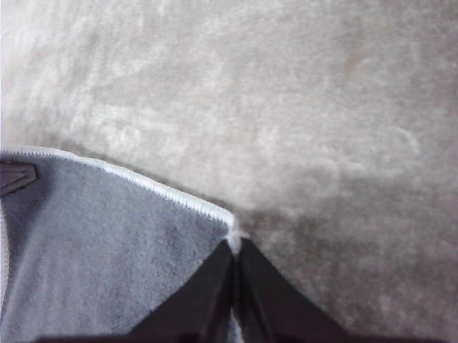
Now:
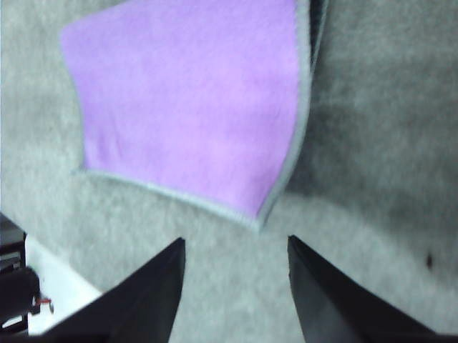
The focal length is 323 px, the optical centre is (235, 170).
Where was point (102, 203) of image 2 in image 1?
out of view
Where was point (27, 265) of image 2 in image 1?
out of view
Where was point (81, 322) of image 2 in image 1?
on the gripper
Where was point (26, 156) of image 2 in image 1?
out of view
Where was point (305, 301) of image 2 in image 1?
on the gripper
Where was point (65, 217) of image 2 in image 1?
out of view
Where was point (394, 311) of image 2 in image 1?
on the gripper
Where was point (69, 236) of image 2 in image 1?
out of view
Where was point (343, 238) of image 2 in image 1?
out of view
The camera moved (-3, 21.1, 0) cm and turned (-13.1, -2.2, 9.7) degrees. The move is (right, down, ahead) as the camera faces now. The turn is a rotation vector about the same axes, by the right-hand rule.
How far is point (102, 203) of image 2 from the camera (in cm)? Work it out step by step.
In image 1: out of view, so can't triangulate
Estimated depth ≈ 30.6 cm
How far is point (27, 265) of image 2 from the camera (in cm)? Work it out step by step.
In image 1: out of view, so can't triangulate
Estimated depth ≈ 48.5 cm
